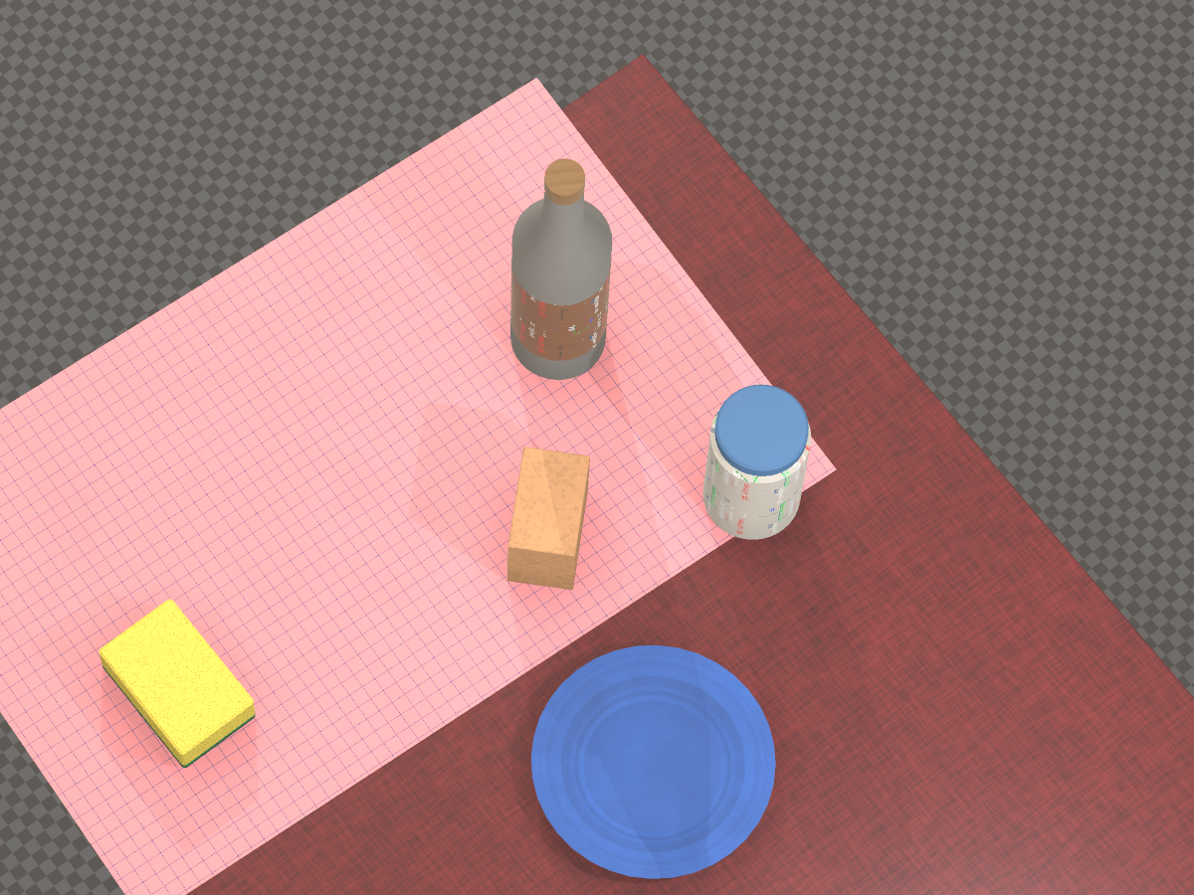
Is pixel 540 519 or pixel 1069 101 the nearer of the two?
pixel 540 519

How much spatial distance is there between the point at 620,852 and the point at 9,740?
0.886m

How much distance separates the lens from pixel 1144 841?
3.517m

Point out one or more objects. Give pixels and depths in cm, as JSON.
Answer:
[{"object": "box", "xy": [547, 518], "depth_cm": 351.7}, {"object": "jar", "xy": [756, 461], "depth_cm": 346.2}]

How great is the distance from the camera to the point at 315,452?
3.616 m

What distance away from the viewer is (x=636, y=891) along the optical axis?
11.460 feet

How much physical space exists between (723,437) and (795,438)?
54mm

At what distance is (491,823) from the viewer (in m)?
3.510

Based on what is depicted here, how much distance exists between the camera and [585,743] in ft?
11.581

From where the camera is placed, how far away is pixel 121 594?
3569 millimetres

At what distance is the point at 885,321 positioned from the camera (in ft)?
14.284

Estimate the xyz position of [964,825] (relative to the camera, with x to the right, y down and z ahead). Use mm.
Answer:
(281, 289, 3518)

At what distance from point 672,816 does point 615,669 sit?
0.123 metres

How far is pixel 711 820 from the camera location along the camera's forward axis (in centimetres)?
350.6

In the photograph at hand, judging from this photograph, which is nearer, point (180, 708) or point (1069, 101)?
point (180, 708)

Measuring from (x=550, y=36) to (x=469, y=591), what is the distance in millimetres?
1016

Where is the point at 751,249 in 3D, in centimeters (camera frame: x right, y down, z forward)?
(12.4, -15.9, 369.0)

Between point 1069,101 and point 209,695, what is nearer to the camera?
point 209,695
